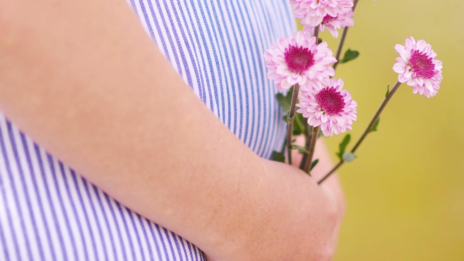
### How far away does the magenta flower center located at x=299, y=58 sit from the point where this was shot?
421 millimetres

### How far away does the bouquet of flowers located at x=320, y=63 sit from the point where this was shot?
417 millimetres

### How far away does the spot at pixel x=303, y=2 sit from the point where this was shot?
425 millimetres

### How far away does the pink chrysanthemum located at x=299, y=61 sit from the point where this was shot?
420 millimetres

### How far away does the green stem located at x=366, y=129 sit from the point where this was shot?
541 millimetres

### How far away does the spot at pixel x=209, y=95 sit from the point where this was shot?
488 millimetres

